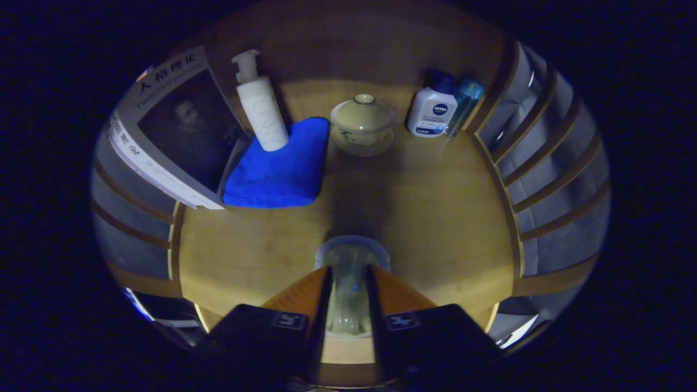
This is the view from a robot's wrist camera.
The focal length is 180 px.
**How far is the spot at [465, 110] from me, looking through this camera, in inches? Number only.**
7.6

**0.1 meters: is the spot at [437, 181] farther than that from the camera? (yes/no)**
yes

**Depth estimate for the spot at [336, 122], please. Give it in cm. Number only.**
19.5

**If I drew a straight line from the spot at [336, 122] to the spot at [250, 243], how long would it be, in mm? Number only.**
201

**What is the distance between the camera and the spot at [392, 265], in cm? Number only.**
17.3

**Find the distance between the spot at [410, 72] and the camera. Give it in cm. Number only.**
16.7

